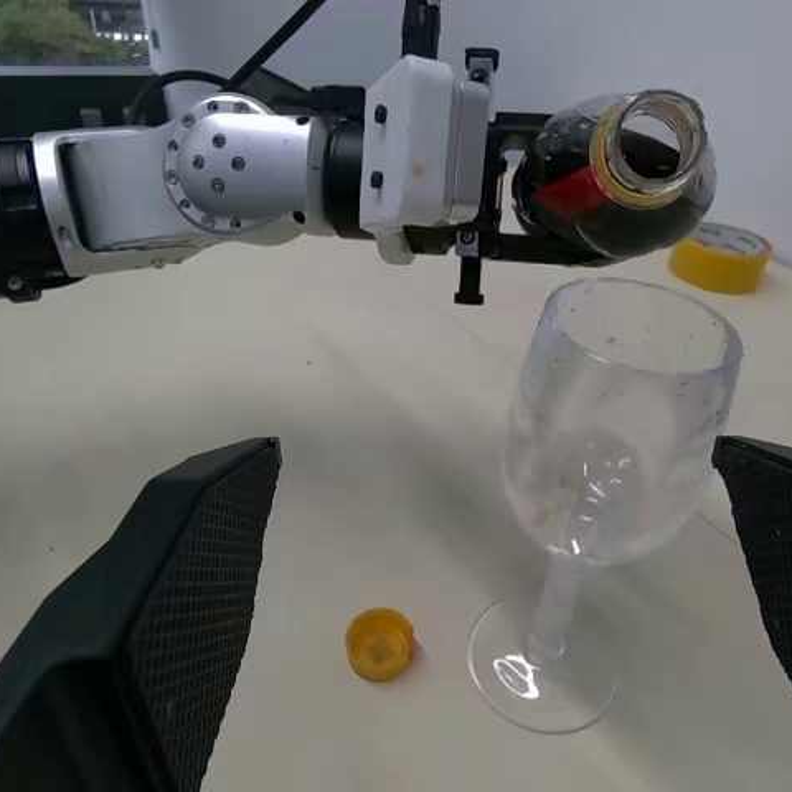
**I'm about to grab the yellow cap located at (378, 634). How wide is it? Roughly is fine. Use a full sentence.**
Measured across, the yellow cap located at (378, 634) comes to 1 inch.

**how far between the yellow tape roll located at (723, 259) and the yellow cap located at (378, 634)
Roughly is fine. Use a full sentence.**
From the yellow tape roll located at (723, 259) to the yellow cap located at (378, 634) it is 19 inches.

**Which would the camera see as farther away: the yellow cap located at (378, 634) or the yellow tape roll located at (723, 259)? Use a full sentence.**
Depth comparison of the yellow cap located at (378, 634) and the yellow tape roll located at (723, 259): the farther is the yellow tape roll.

